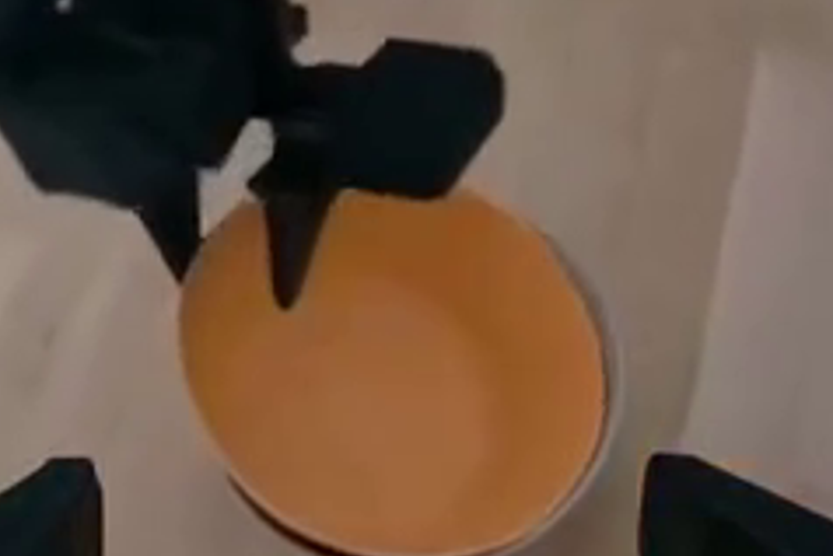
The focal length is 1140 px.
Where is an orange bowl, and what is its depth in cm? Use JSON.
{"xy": [400, 400], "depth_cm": 47.1}
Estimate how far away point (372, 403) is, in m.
0.47
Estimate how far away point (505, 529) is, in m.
0.42
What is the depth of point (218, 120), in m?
0.34
